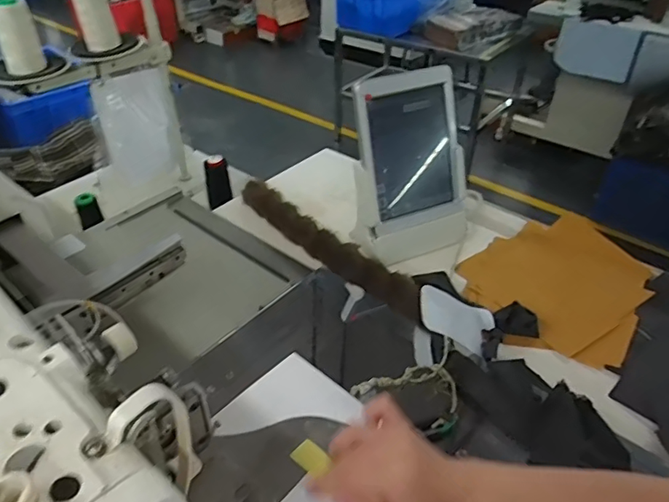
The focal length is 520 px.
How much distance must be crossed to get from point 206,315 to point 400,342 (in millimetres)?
251

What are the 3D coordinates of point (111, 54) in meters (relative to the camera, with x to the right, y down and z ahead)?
(-0.389, -0.342, 0.893)

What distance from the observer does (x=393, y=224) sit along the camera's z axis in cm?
73.9

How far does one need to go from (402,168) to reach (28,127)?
1.46m

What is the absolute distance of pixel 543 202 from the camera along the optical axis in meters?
2.72

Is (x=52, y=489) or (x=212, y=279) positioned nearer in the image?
(x=52, y=489)

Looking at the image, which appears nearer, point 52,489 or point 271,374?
point 52,489

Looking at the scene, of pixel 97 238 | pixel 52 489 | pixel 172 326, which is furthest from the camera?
pixel 97 238

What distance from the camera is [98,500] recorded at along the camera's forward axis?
0.21 meters

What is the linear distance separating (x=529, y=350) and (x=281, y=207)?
0.40 metres

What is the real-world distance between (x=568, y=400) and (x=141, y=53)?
0.88 m

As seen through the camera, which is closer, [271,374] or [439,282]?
[271,374]

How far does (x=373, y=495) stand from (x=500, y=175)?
2622 millimetres

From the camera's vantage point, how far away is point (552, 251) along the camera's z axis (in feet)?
2.57

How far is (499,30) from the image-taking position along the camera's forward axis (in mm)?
2405

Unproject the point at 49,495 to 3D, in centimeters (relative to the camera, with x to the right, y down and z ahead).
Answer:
(-11.7, 10.1, 21.0)

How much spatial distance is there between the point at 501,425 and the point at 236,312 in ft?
1.10

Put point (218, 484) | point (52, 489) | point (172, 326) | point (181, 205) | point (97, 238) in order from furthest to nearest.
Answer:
point (181, 205), point (97, 238), point (172, 326), point (218, 484), point (52, 489)

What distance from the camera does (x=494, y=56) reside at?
2.24 meters

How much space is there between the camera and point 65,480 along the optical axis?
0.707ft

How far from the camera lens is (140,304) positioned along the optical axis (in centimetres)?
63.6

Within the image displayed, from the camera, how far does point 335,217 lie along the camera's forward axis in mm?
872

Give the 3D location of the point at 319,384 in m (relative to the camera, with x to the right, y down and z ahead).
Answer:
(-0.017, 0.144, 0.567)
